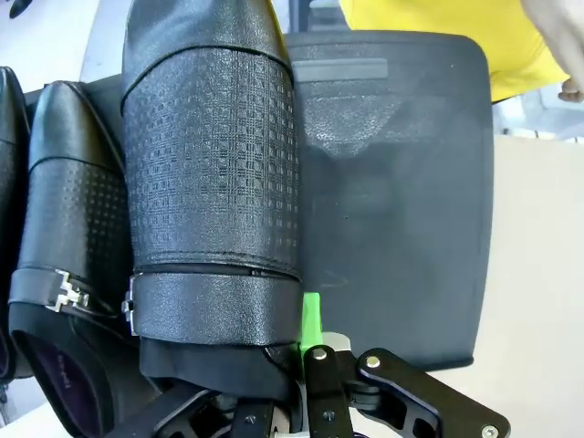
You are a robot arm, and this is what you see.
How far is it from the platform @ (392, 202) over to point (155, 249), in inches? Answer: 6.4 inches
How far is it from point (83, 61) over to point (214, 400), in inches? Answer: 75.6 inches
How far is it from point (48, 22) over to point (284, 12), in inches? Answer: 64.0 inches
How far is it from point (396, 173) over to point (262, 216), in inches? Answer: 5.4 inches
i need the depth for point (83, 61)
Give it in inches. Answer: 53.9 inches
